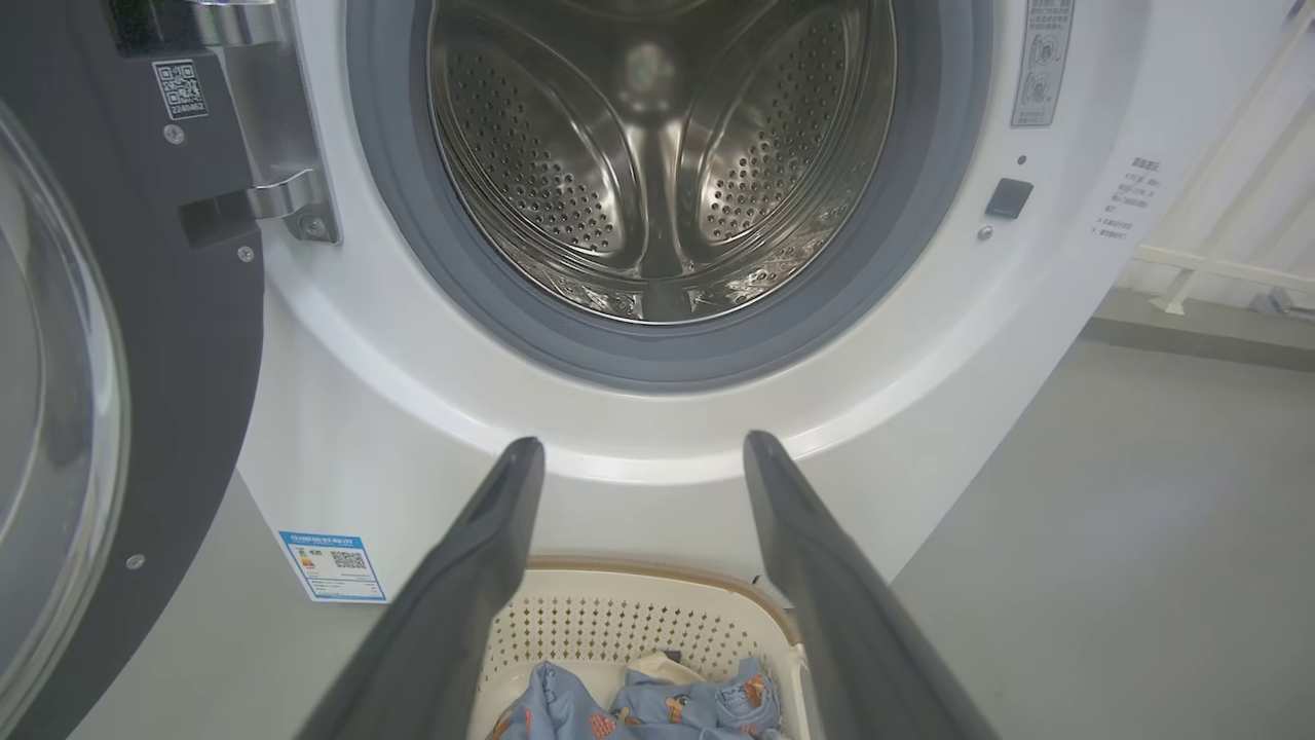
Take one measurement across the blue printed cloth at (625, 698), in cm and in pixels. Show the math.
Physical size ≈ 19.4 cm
Edge pixels: (519, 698), (777, 698)
Size in the image = 777 - 519 = 258 px
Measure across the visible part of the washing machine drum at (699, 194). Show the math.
Physical size ≈ 31.7 cm
Edge pixels: (382, 194), (952, 194)
Size in the image = 952 - 382 = 570 px
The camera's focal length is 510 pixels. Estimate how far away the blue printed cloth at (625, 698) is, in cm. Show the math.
Depth = focal length * physical size / size in the image = 510 * 19.4 / 258 = 38.3 cm
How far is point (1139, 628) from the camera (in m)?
0.593
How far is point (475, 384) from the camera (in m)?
0.350
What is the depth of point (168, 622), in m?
0.456
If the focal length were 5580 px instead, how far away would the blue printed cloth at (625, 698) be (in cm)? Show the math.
Depth = focal length * physical size / size in the image = 5580 * 19.4 / 258 = 419.6 cm
